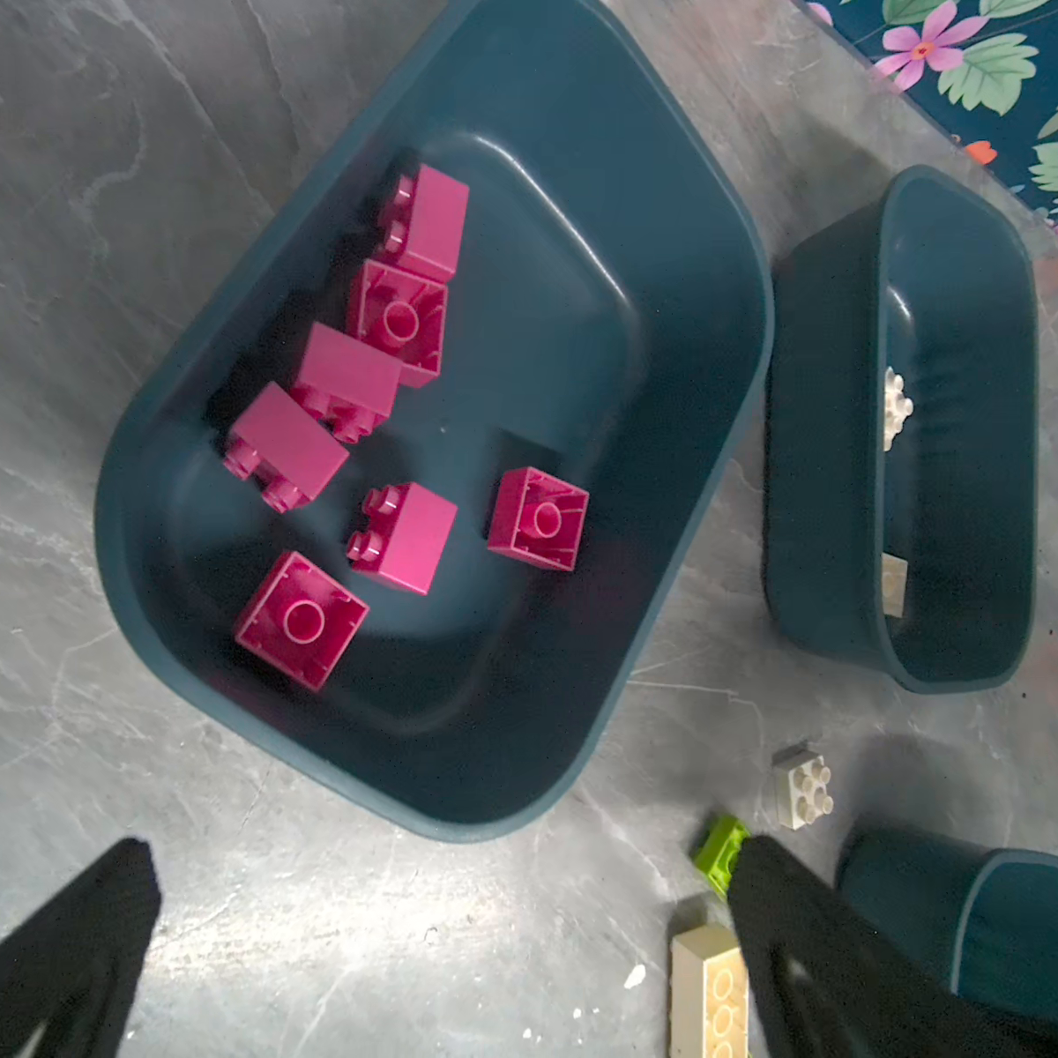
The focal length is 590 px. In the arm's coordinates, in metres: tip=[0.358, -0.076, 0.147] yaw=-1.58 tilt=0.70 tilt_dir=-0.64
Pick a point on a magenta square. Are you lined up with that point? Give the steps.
Magenta square: at (299, 622)
Where the gripper would land if lowered straight down: (332, 765)
Offset right in the image ~ 0.002 m
Offset up in the image ~ 0.032 m
Image right, in the arm's axes = (cos(yaw), sin(yaw)) = (cos(-1.58), sin(-1.58)) = (-0.009, -1.000)
Image up, in the arm's axes = (-sin(yaw), cos(yaw)) = (1.000, -0.009)
Move = offset right * image right + offset up * image up = 0.002 * (-0.009, -1.000) + 0.032 * (1.000, -0.009) = (0.032, -0.002) m
New position = tip + move = (0.358, -0.076) + (0.032, -0.002) = (0.390, -0.078) m
Length of the move = sqrt(0.032**2 + (-0.002)**2) = 0.032 m
Lined up (within 0.02 m)? 0.032 >= 0.02, so no
